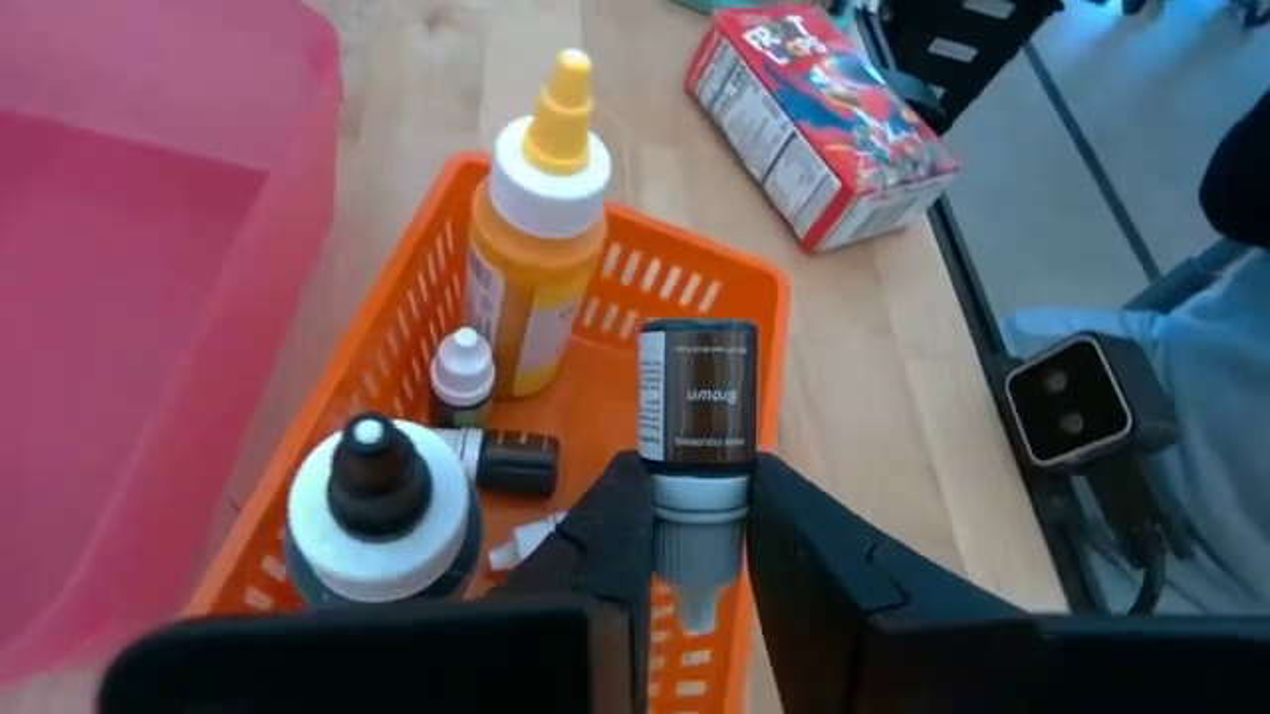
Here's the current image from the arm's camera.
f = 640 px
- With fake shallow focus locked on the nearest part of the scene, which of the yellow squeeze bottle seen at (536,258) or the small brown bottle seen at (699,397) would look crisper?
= the small brown bottle
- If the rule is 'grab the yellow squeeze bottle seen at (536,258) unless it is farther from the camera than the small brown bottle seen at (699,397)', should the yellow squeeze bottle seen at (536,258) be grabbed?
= no
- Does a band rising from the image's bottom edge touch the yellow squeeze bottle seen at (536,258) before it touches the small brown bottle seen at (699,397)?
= no
